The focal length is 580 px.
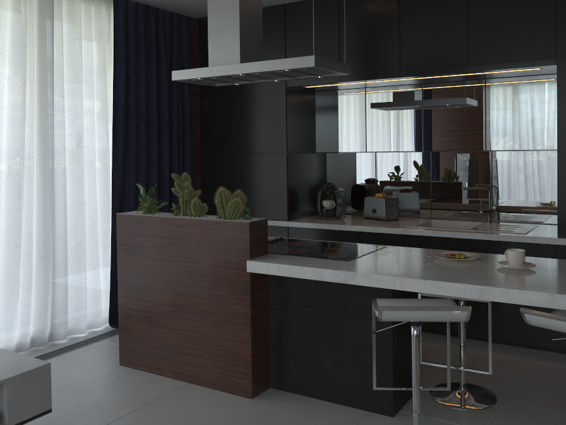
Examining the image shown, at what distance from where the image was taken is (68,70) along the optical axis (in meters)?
4.21

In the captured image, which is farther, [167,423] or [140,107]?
[140,107]

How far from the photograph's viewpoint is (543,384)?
132 inches

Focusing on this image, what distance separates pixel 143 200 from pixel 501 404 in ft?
7.75

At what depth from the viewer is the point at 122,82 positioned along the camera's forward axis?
4.50 metres

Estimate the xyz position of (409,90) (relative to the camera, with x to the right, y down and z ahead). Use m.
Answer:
(1.03, -0.99, 4.63)

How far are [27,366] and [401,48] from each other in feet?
10.3

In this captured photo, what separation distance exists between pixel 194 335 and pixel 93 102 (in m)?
2.02

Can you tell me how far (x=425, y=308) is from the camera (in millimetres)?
2368

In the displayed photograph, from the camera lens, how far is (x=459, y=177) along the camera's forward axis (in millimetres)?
4691

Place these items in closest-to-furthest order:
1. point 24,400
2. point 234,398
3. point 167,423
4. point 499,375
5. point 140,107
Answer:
point 24,400
point 167,423
point 234,398
point 499,375
point 140,107

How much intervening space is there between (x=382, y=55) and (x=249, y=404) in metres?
2.59

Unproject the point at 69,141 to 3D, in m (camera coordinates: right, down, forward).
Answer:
(-1.56, -0.52, 4.27)

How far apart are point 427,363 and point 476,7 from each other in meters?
2.37

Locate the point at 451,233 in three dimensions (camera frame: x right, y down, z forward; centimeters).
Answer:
(118, 15, 406)

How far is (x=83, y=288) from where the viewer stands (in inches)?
173

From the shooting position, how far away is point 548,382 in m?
3.38

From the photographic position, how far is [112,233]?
456 cm

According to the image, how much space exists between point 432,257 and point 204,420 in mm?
1441

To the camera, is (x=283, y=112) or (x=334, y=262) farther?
(x=283, y=112)

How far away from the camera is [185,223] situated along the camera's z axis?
11.1 ft

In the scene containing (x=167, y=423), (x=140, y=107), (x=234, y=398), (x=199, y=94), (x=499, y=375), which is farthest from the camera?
(x=199, y=94)

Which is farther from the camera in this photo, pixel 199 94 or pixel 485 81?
pixel 199 94
